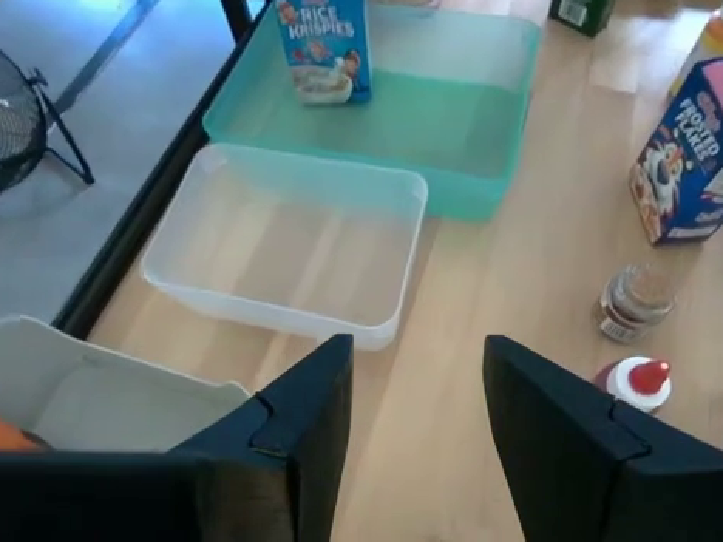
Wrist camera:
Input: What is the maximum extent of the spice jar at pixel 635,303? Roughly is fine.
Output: 6 cm.
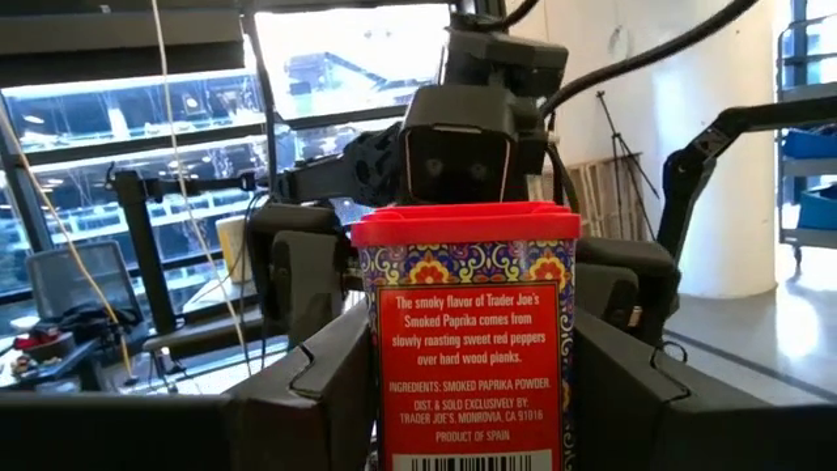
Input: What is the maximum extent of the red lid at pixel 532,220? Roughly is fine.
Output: 4 cm.
